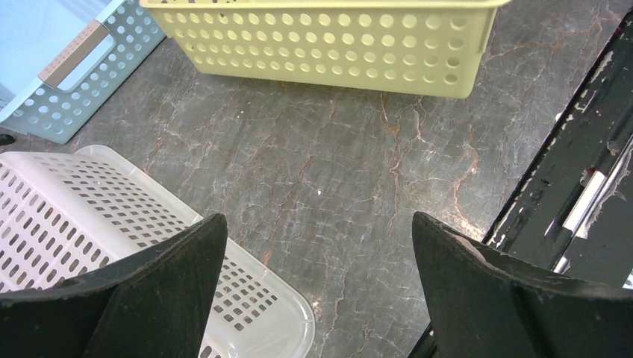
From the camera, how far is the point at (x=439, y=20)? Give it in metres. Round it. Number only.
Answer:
0.21
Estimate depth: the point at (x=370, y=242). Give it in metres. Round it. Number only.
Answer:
0.32
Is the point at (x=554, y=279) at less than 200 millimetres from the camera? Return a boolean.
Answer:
true
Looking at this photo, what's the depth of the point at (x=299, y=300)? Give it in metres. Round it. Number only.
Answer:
0.32
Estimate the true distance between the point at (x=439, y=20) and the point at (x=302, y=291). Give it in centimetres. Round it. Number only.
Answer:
26
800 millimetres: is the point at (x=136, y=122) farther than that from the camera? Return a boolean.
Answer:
false
